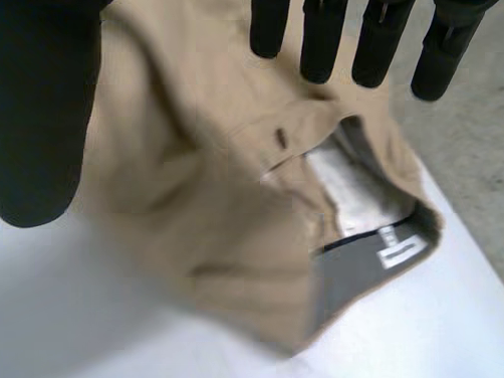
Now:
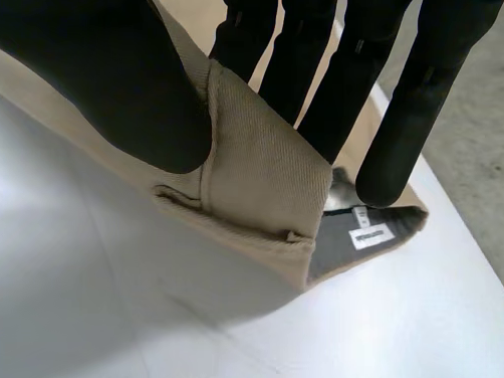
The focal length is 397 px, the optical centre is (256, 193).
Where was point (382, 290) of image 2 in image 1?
[413, 306]
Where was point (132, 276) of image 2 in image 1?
[221, 316]
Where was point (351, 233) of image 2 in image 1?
[380, 253]
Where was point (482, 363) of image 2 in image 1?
[500, 367]
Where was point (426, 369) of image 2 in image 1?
[457, 377]
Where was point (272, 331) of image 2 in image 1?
[334, 354]
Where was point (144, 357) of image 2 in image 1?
out of view
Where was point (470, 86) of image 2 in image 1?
[470, 105]
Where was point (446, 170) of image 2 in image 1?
[450, 183]
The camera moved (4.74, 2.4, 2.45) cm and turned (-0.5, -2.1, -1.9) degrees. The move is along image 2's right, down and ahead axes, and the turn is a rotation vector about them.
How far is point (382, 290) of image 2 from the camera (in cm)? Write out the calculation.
In image 1: (413, 306)
Lens distortion: small
Corrected for the turn = (413, 306) rotated by (0.5, 2.1, 1.9) degrees = (426, 309)
Parallax in x = 426 - 382 = 44 px
Pixels from centre = 426 - 256 = 170 px
Depth = (focal length · move right - pixels from centre · move ahead) / parallax = (397 · 4.74 - 170 · 2.45) / 44 = (1881.78 - 416.5) / 44 = 1465.28 / 44 = 33.3 cm
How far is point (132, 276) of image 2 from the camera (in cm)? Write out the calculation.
In image 1: (221, 316)
Lens distortion: small
Corrected for the turn = (221, 316) rotated by (0.5, 2.1, 1.9) degrees = (232, 311)
Parallax in x = 232 - 132 = 100 px
Pixels from centre = 232 - 256 = -24 px
Depth = (focal length · move right - pixels from centre · move ahead) / parallax = (397 · 4.74 - (-24) · 2.45) / 100 = (1881.78 - (-58.8)) / 100 = 1940.58 / 100 = 19.4 cm
